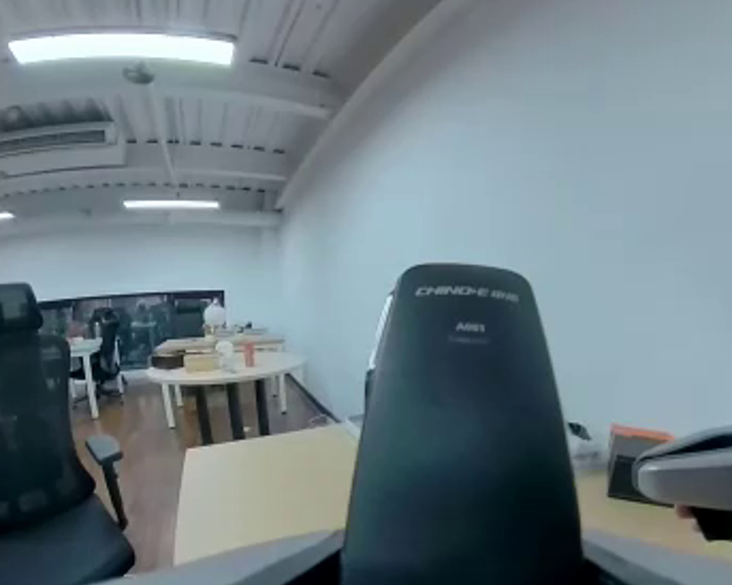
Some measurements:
### Estimate the distance between the camera and the point at (581, 434). Roughly is fine.
25 inches

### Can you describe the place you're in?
I'm in an office-like room with plain pale walls, a brown floor and long lights on a ribbed ceiling. There is a black chair on the left, a light wooden desk nearby, and more tables with things on them further back. A large dark piece of equipment with pale lettering is right in front of me.

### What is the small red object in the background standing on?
It is standing on the round-ended white table.

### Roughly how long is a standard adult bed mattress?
A standard adult mattress is roughly 1.9 to 2 metres long.

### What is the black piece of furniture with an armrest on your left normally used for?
Sitting on, usually at a desk.

